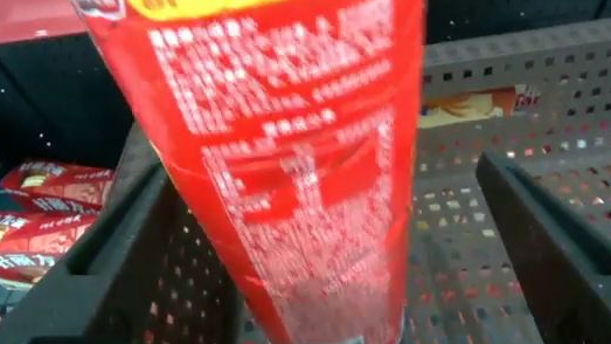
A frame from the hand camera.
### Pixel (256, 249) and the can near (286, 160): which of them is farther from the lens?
pixel (256, 249)

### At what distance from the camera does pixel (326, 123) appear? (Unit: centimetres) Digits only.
7

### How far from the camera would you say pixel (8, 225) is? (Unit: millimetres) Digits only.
484

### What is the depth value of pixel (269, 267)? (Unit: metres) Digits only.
0.10

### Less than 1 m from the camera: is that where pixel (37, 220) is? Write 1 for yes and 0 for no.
1

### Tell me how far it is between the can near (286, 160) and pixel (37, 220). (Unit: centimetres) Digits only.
54

